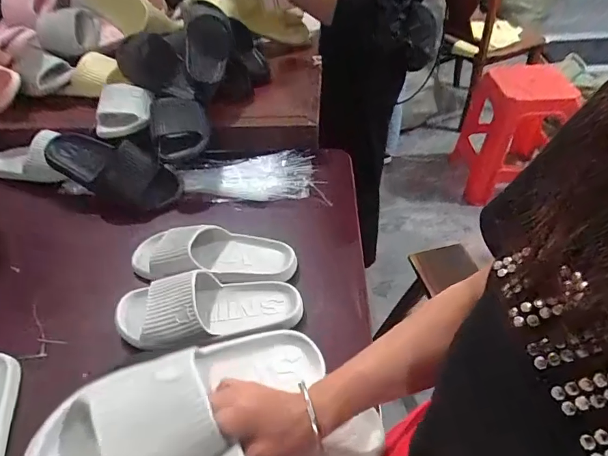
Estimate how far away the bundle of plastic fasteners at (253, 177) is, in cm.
84.8
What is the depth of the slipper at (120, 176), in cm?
82.9
